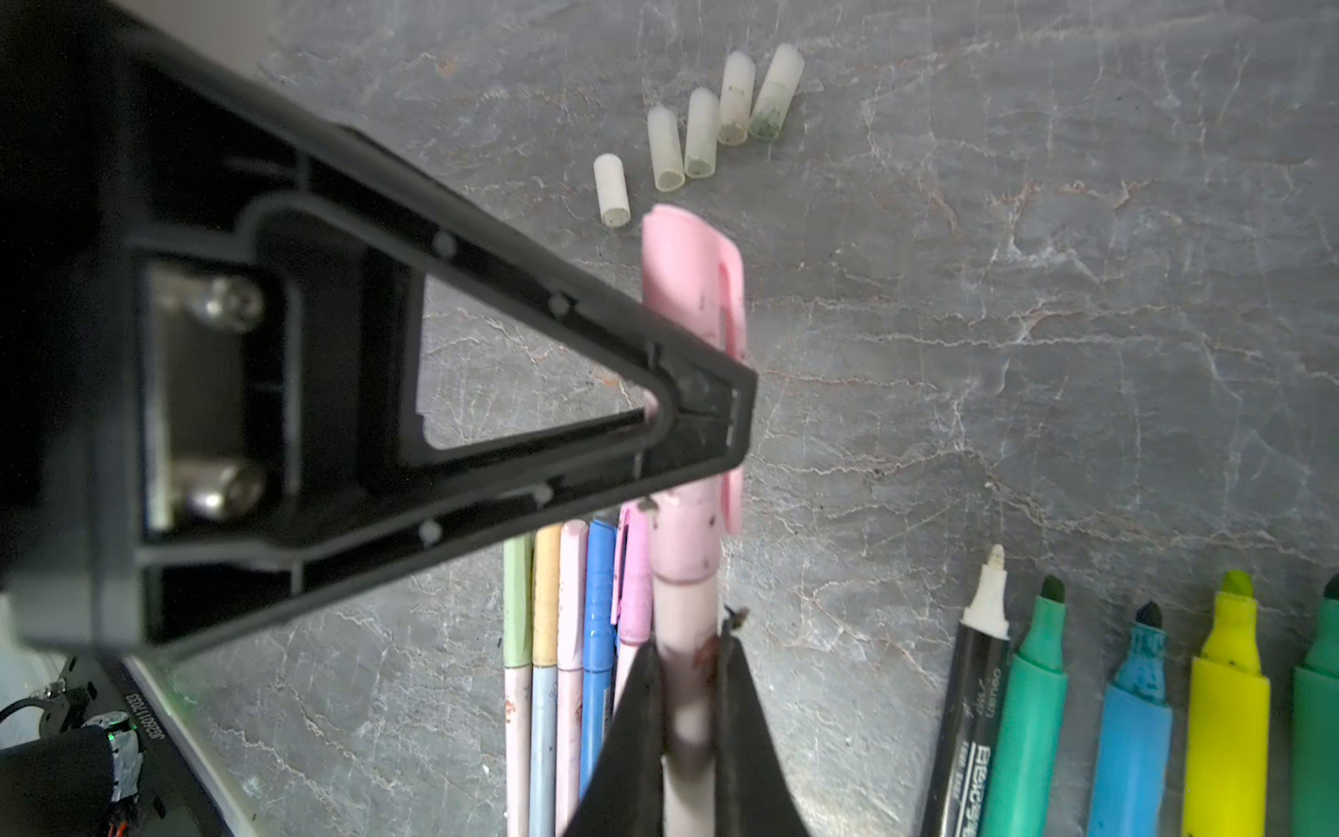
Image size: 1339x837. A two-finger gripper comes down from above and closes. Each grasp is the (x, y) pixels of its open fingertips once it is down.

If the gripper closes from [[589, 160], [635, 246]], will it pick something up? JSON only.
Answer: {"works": true}

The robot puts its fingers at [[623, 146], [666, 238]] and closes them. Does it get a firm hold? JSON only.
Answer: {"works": false, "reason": "slips"}

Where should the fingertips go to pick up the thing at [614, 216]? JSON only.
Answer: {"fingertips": [[589, 201], [646, 189]]}

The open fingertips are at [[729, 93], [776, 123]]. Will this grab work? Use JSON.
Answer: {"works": false, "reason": "too_narrow"}

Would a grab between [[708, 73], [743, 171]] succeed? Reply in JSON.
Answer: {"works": true}

